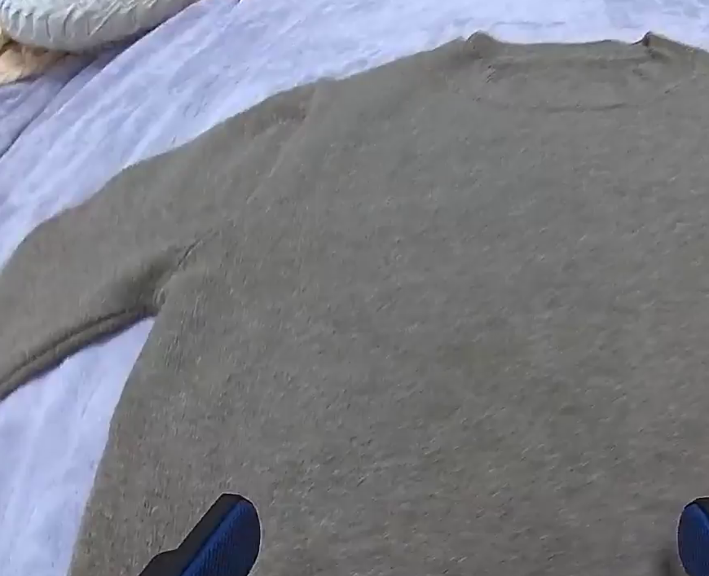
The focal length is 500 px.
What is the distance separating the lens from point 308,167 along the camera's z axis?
262 mm

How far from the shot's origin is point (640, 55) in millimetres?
266

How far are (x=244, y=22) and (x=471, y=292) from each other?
434 millimetres

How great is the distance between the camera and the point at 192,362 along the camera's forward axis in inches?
8.00

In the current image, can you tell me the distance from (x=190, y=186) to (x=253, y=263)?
9.5cm

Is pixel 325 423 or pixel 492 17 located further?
pixel 492 17

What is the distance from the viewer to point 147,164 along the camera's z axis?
32.1cm

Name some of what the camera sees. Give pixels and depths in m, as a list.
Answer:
- bed (380,2): 0.430 m
- sweater (542,320): 0.167 m

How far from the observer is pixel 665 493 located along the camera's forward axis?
0.381 ft

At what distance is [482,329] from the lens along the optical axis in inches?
6.78

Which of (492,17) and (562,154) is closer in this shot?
(562,154)

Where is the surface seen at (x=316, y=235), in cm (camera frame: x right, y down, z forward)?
(-1.7, -2.4, 22.7)

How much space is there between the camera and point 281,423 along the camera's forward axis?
17.3cm

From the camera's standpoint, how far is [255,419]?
178 millimetres

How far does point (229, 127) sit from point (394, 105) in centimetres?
11.4

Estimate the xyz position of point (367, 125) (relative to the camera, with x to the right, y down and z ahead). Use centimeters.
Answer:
(0.5, -9.2, 27.6)

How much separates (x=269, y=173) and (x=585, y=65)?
0.203 meters

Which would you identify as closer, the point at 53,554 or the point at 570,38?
the point at 53,554
